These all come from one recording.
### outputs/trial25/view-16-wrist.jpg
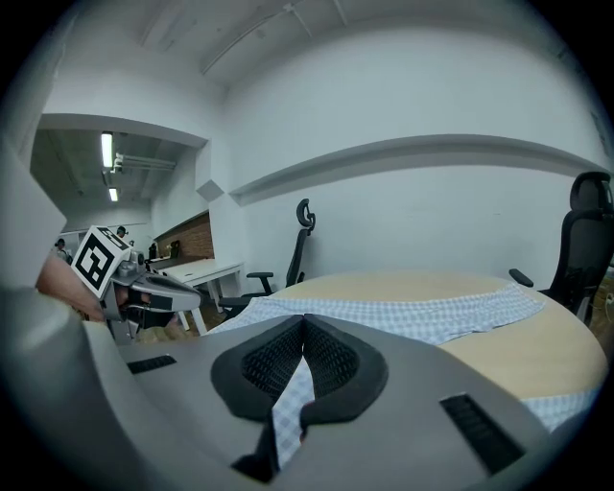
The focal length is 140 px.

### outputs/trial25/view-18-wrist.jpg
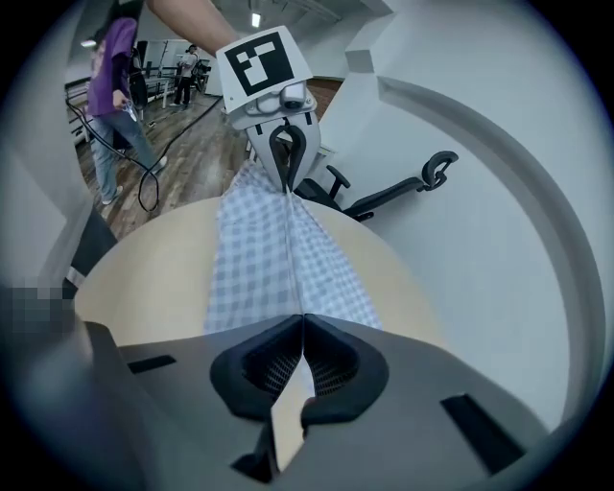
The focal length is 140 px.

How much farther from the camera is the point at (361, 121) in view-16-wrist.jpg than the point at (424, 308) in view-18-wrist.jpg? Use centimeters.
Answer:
34.5 centimeters.
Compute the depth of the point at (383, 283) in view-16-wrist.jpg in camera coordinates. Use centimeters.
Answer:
52.6 centimeters.
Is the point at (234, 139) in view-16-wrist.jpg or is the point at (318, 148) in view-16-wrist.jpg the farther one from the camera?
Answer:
The point at (234, 139) in view-16-wrist.jpg.
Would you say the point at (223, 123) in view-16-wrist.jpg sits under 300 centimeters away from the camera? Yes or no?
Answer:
Yes.
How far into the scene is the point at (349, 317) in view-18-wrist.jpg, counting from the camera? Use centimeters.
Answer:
24.3 centimeters.
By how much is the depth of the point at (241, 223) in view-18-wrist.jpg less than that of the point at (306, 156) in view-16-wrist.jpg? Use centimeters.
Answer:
73.4 centimeters.
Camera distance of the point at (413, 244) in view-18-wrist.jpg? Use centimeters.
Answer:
74.8 centimeters.
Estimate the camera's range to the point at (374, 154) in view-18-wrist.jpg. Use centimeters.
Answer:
96.0 centimeters.
